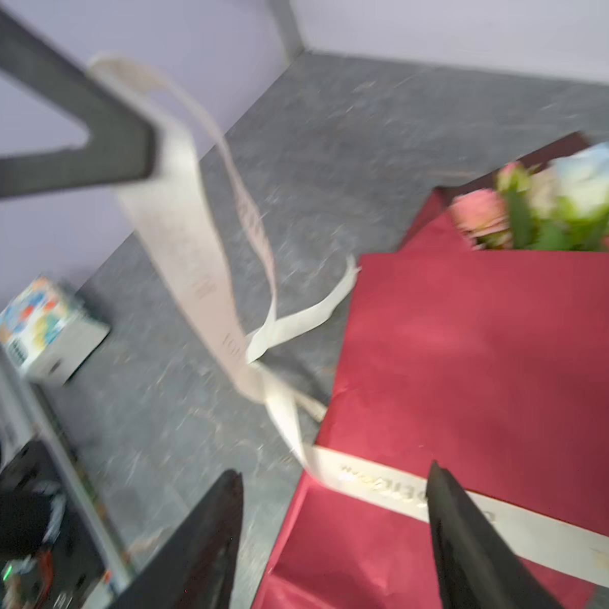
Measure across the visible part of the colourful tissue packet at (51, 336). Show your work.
True size ~ 13.1 cm
Opposite edges: (12, 300), (81, 364)
Size in the image = sqrt((81 - 12)**2 + (364 - 300)**2) = 94 px
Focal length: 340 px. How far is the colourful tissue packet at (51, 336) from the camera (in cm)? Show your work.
Distance = focal length * true size / size in the image = 340 * 13.1 / 94 = 47.4 cm
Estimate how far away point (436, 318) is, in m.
0.298
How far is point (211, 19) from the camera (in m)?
0.594
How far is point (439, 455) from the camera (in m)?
0.255
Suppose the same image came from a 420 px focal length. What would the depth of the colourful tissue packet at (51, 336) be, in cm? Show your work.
Distance = focal length * true size / size in the image = 420 * 13.1 / 94 = 58.5 cm
